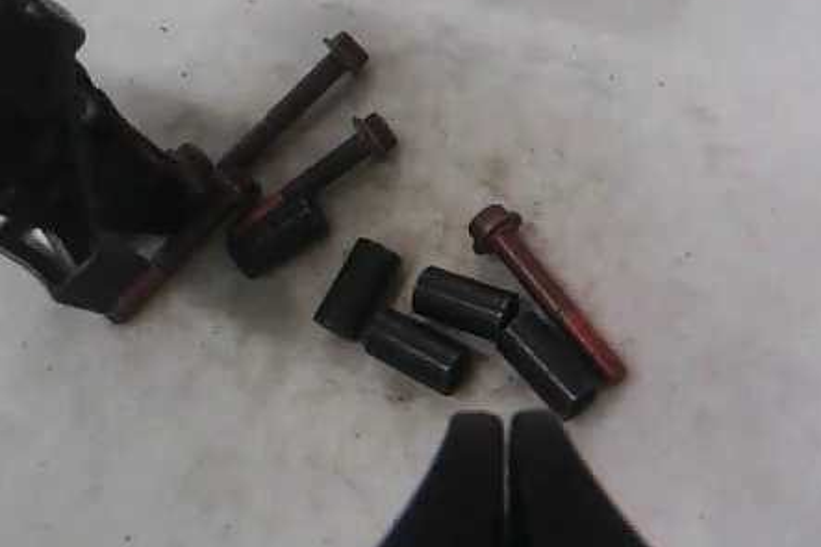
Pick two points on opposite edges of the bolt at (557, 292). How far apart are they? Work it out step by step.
Actual size ≈ 6.1 cm
Edges: (478, 214), (605, 339)
Size in the image = √((605 − 478)² + (339 − 214)²) = 178 px
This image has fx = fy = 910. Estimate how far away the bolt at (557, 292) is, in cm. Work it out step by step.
Distance = focal length × actual size ÷ size in the image = 910 × 6.1 ÷ 178 = 31.2 cm
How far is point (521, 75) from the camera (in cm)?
35.1
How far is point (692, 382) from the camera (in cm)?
29.4
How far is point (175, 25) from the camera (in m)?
0.40
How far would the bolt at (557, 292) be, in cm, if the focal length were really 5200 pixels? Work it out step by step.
Distance = focal length × actual size ÷ size in the image = 5200 × 6.1 ÷ 178 = 178.2 cm
